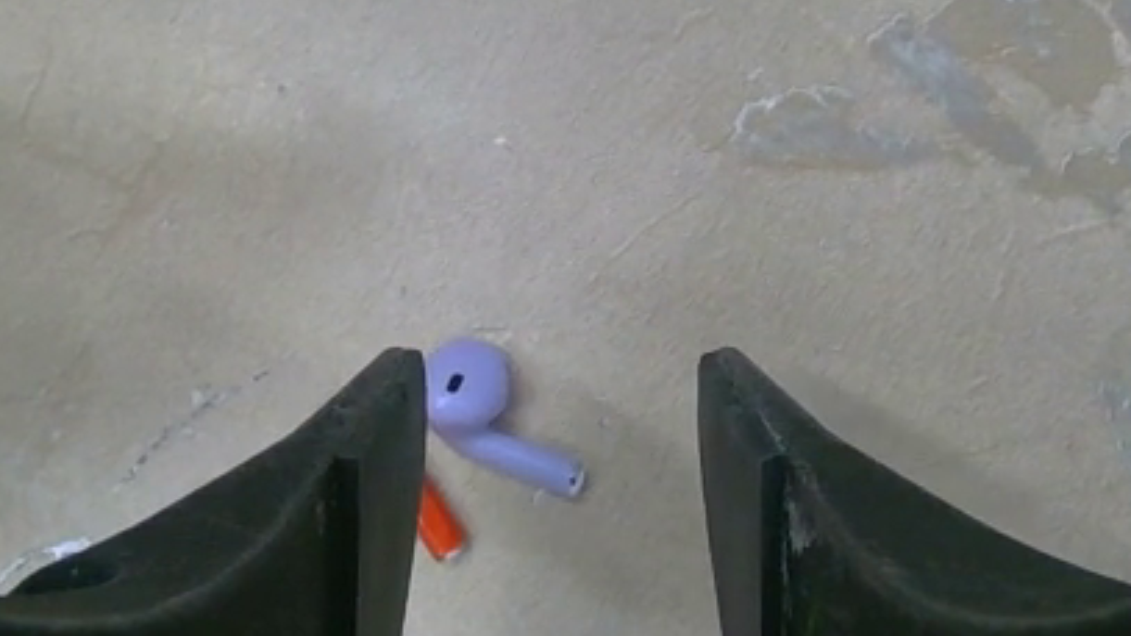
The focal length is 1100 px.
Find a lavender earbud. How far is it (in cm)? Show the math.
Position in the image: (468, 367)
Opposite edges: (438, 347), (534, 487)
Size in pixels = sqrt((534 - 438)**2 + (487 - 347)**2) = 170 px
Real size ~ 2.8 cm
Depth = focal length * real size / size in pixels = 1100 * 2.8 / 170 = 18.1 cm
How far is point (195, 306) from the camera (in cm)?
19.6
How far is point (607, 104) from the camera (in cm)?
18.9
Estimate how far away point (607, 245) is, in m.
0.187
